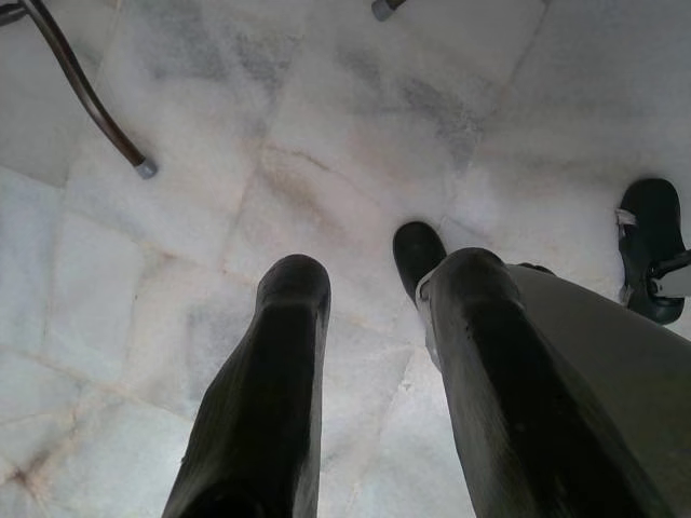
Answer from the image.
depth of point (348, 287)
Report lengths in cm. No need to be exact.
62 centimetres

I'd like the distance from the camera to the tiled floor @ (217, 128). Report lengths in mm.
607 millimetres

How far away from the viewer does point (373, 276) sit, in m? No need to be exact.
0.61 metres

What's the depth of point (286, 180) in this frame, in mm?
607 millimetres

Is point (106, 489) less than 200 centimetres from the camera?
yep

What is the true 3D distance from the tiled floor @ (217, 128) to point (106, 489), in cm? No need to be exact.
60 centimetres

